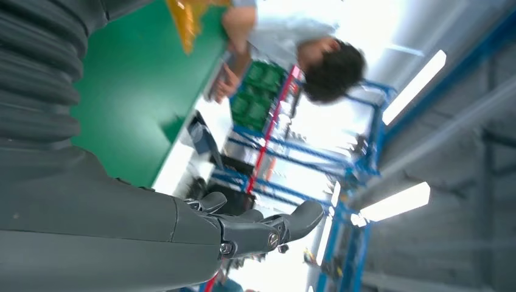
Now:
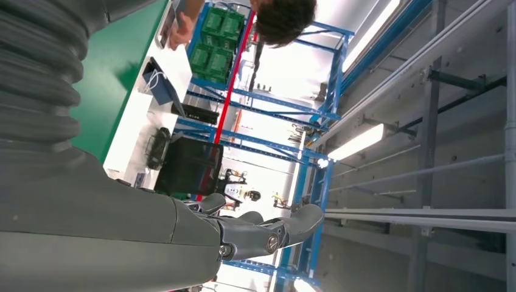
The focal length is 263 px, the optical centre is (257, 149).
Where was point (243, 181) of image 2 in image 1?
hidden
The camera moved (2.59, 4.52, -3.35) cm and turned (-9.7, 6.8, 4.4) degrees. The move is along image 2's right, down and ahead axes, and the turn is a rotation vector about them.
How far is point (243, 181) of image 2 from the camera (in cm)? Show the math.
Match in image 1: hidden, so can't triangulate
Depth by eye ≈ 384.8 cm
